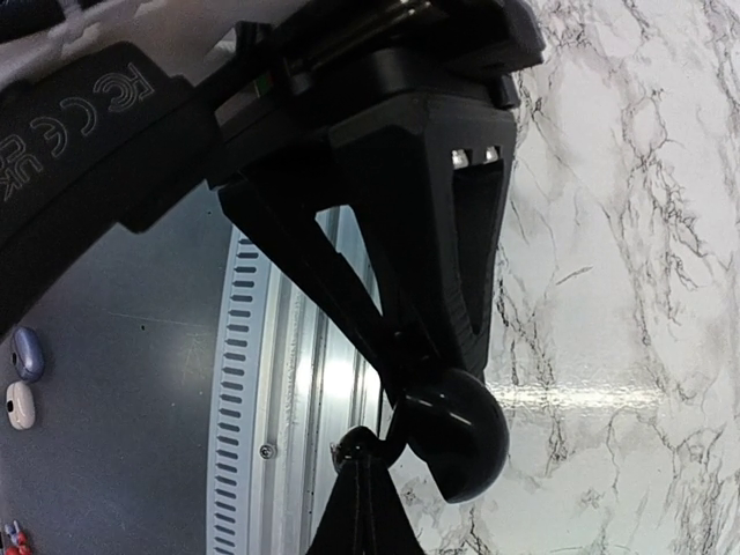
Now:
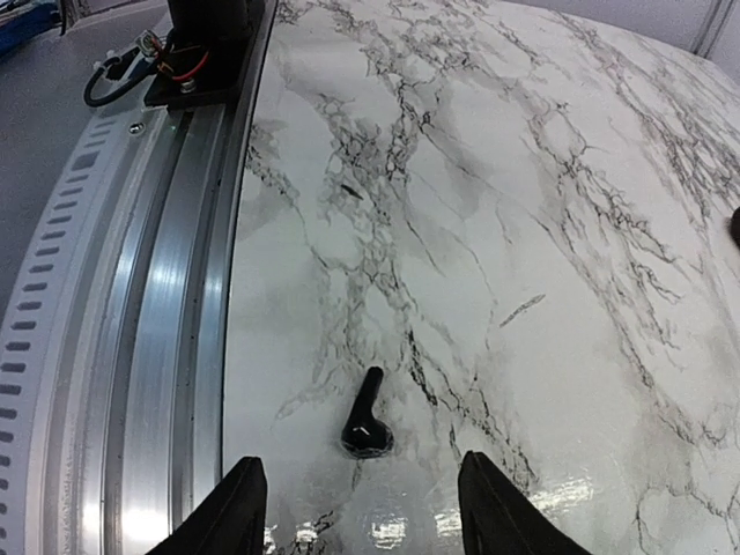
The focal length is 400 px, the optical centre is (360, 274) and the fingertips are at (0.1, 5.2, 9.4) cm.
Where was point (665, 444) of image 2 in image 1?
[644, 386]
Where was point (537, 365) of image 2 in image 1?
[572, 314]
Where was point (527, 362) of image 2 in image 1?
[567, 310]
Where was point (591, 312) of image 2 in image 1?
[621, 285]
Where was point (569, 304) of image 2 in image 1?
[607, 276]
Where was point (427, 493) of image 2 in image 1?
[492, 374]
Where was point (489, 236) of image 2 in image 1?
[565, 218]
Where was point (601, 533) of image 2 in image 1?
[584, 425]
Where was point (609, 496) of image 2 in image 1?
[595, 405]
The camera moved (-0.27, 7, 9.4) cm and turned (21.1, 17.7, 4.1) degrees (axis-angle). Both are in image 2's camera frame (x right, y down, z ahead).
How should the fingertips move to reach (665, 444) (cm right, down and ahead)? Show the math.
Same point in image 1: (644, 386)
Lens distortion: large, but it mostly cancels out here
Corrected for the turn = (644, 386) rotated by (-21.1, -17.7, -4.1) degrees = (529, 518)
Shift in x = 529 - 665 = -136 px
Pixels from centre = 529 - 360 = 169 px
Depth = (focal length * move right - pixels from centre * move ahead) / shift = (400 * (-0.27) - 169 * 9.4) / (-136) = (-108 - 1588.6) / (-136) = -1696.6 / (-136) = 12.5 cm
Right of the camera: about 13.0 cm
Down from the camera: about 7.2 cm
From the fingertips = (right, down, depth) - fingertips = (13.0, 7.2, 12.5) - (0.1, 5.2, 9.4) = (12.9, 2.0, 3.1) cm
Between the fingers? no
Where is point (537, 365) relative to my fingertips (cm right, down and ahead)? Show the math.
Same point in image 1: (572, 314)
Lens distortion: too large to triangulate
Depth: about 14.5 cm
Right of the camera: about 7.0 cm
Down from the camera: about 3.6 cm
From the fingertips = (right, down, depth) - fingertips = (7.0, 3.6, 14.5) - (0.1, 5.2, 9.4) = (6.9, -1.6, 5.1) cm
Between the fingers? no
